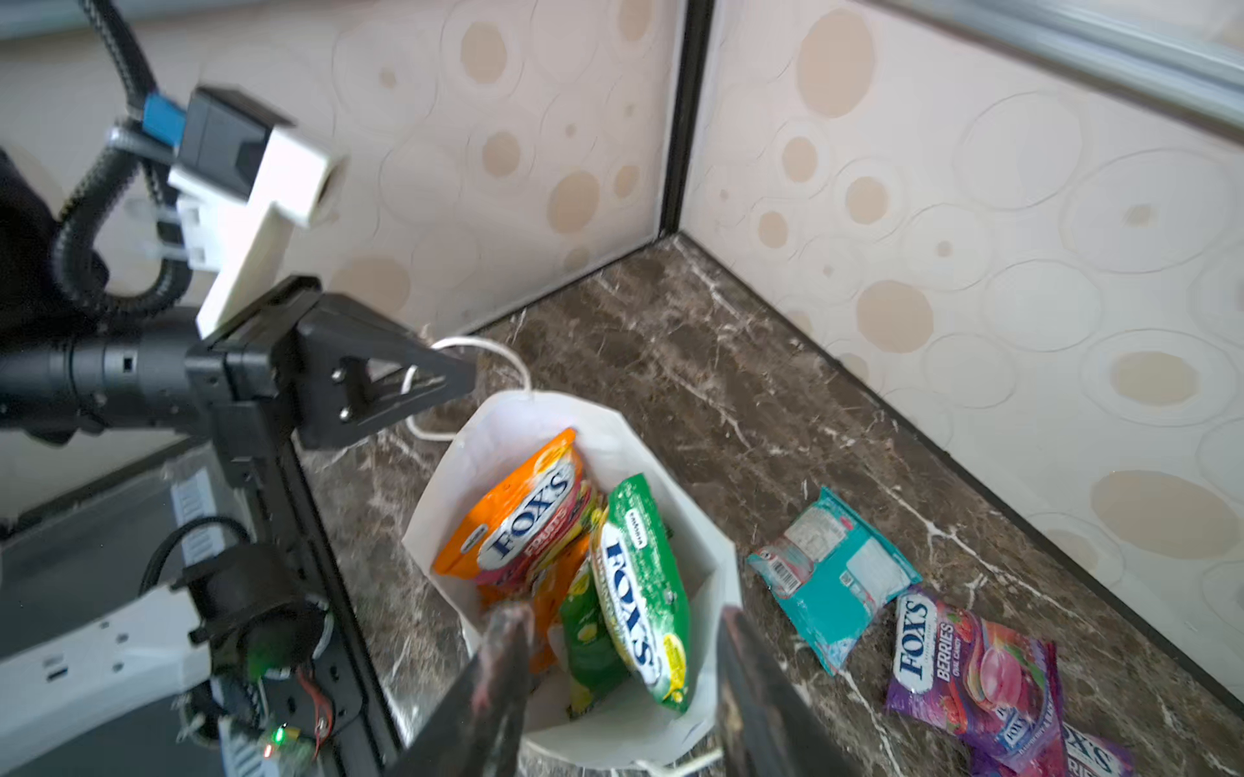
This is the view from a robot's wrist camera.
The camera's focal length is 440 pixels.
**If the orange packet near (507, 540) were shoved straight toward the teal packet near (831, 570), which way would it slide in the camera's view, left or right?
A: right
B: left**
A

**In this photo, which way should my eyes move to go from the orange packet near (507, 540) to the teal packet near (831, 570), left or right?
A: right
B: left**
A

